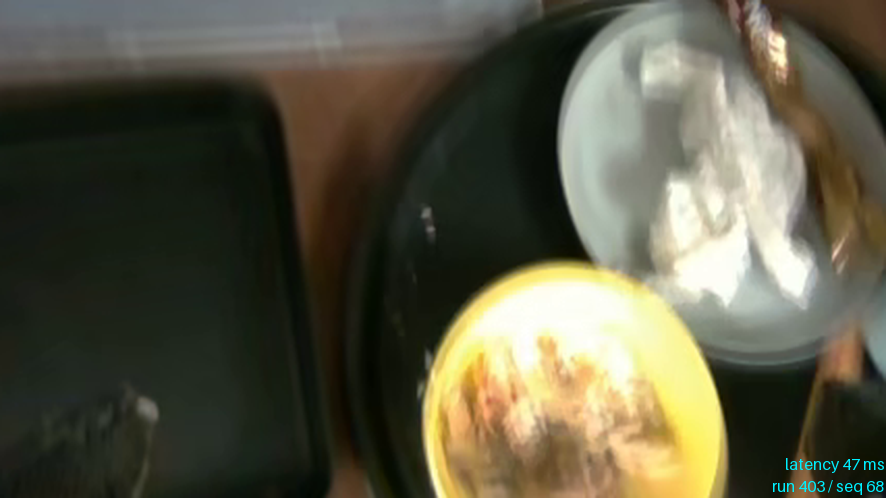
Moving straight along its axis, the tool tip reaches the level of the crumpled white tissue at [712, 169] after 253 mm.
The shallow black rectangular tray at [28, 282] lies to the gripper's left.
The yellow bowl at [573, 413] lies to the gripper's right.
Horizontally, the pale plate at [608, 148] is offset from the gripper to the right.
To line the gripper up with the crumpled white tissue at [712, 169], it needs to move 121 mm to the right.
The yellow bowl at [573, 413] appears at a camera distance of 290 mm.
